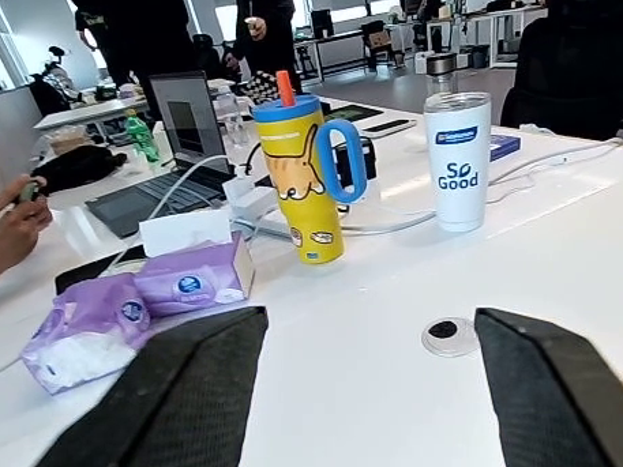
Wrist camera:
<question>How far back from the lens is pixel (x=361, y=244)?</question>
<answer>About 61 centimetres.</answer>
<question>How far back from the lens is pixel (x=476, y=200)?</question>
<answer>About 56 centimetres.</answer>
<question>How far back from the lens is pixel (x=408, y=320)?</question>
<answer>About 42 centimetres.</answer>
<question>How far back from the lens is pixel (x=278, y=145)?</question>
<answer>About 52 centimetres.</answer>
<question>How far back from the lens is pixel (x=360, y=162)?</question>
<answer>About 50 centimetres.</answer>
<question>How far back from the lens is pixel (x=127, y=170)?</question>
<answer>About 132 centimetres.</answer>
